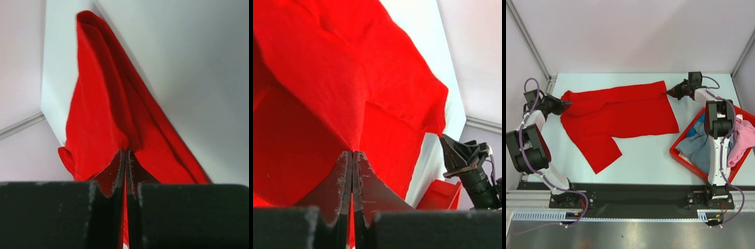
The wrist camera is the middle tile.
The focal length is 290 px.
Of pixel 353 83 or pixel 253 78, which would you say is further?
pixel 353 83

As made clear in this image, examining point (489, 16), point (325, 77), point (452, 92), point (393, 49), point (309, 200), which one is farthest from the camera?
point (452, 92)

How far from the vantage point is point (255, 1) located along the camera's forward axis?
8.26 inches

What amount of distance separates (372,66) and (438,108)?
30.2 cm

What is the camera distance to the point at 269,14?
22.3 centimetres

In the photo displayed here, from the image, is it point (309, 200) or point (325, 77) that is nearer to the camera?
point (309, 200)

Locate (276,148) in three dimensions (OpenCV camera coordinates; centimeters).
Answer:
(-9.3, 2.1, 25.6)

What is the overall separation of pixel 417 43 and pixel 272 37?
0.318 metres

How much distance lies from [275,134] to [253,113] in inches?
1.12

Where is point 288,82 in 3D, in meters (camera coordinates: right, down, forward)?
(-0.079, -0.038, 0.247)

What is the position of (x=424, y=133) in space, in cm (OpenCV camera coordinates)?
(10.3, 1.9, 65.2)

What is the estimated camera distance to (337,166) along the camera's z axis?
0.116 m

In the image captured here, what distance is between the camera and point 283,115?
25.4cm

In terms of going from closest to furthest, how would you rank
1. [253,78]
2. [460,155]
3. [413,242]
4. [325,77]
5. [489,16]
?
[413,242], [253,78], [325,77], [489,16], [460,155]

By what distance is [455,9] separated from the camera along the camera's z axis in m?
0.532

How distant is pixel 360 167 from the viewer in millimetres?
116

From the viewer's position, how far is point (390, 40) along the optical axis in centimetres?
40.4

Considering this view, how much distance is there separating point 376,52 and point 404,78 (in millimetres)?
108

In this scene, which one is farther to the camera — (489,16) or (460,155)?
(460,155)

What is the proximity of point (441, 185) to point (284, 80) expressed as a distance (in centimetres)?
68.4

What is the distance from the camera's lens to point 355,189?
93mm

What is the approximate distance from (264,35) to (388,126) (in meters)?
0.289

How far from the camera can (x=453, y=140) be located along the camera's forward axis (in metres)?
0.680
